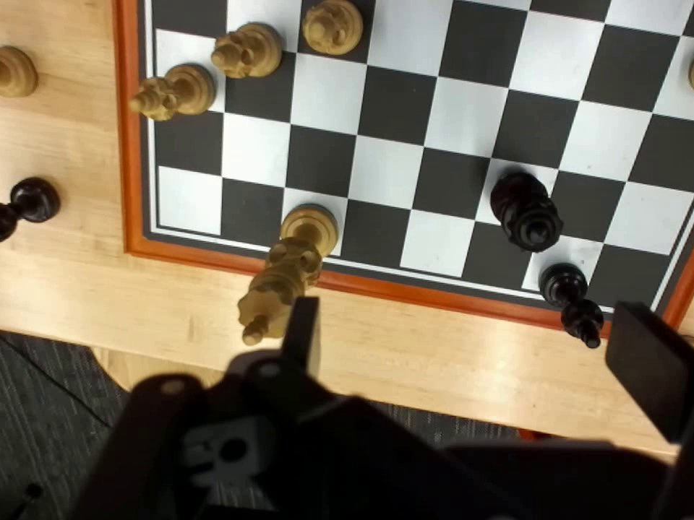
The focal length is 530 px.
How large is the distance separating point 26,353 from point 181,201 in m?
1.565

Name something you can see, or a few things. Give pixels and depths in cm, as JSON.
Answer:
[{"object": "chessboard", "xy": [463, 111], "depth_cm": 30.0}]

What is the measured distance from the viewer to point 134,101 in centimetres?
25.2

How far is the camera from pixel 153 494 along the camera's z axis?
0.083m

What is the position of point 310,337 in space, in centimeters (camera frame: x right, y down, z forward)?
(-0.9, 1.9, 13.0)

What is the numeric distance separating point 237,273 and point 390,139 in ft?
0.461

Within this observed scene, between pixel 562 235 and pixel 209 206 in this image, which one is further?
pixel 209 206

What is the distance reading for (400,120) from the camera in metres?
0.307

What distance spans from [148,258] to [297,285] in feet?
0.580

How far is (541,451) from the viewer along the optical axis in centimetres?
9.3

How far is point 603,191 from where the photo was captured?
30.9 centimetres

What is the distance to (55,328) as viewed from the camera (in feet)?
1.415

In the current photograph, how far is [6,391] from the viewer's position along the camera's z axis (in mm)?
1708

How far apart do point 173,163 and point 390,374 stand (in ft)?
0.721

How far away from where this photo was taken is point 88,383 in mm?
1650

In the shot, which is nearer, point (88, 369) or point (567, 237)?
point (567, 237)

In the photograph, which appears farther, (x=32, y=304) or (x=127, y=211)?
(x=32, y=304)

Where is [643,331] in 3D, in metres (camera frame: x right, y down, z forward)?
(0.078, 0.019, 0.136)
